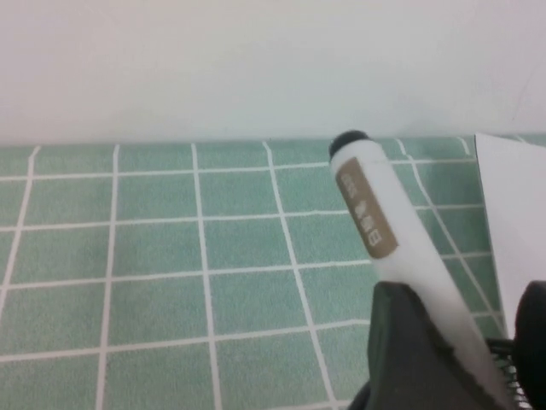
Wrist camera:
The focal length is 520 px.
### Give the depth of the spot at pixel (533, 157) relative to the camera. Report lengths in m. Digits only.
0.324

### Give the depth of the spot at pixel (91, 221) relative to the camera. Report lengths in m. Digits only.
0.286

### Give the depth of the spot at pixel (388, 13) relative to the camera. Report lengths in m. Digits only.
0.306

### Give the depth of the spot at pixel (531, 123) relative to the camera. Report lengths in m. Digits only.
0.384

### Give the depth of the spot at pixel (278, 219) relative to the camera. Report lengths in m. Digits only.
0.300

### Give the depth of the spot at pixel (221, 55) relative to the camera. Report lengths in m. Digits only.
0.309

